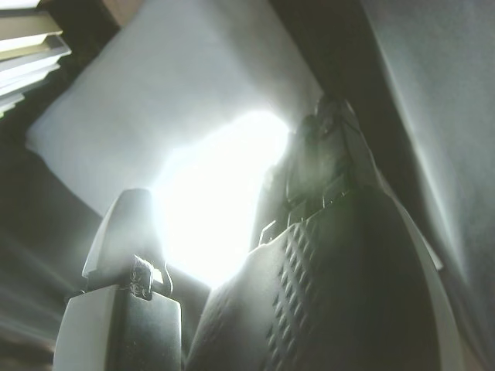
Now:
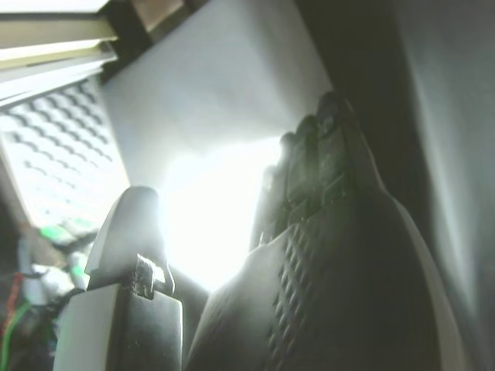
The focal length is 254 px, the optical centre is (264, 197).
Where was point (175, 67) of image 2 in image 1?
[138, 57]
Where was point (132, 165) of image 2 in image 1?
[113, 163]
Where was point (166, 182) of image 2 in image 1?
[149, 177]
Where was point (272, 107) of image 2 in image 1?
[241, 86]
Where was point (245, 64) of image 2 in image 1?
[206, 44]
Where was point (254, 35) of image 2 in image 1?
[210, 12]
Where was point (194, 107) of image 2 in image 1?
[163, 97]
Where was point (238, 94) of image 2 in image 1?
[205, 77]
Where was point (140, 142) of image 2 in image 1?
[117, 139]
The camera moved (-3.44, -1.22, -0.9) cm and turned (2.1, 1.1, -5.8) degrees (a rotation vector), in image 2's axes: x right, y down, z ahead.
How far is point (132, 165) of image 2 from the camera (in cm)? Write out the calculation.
Same point in image 1: (113, 163)
Lens distortion: small
Corrected for the turn = (113, 163) rotated by (-2.1, -1.1, 5.8) degrees = (111, 157)
Shift in x = 111 - 132 = -21 px
Pixels from centre = 111 - 264 = -153 px
Depth = (focal length × move right - pixels from centre × move ahead) / shift = (254 × (-3.44) - (-153) × (-0.9)) / (-21) = (-873.76 - 137.7) / (-21) = -1011.46 / (-21) = 48.2 cm
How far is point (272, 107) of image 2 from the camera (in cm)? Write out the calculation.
Same point in image 1: (241, 86)
Lens distortion: small
Corrected for the turn = (241, 86) rotated by (-2.1, -1.1, 5.8) degrees = (247, 95)
Shift in x = 247 - 272 = -25 px
Pixels from centre = 247 - 264 = -17 px
Depth = (focal length × move right - pixels from centre × move ahead) / shift = (254 × (-3.44) - (-17) × (-0.9)) / (-25) = (-873.76 - 15.3) / (-25) = -889.06 / (-25) = 35.6 cm
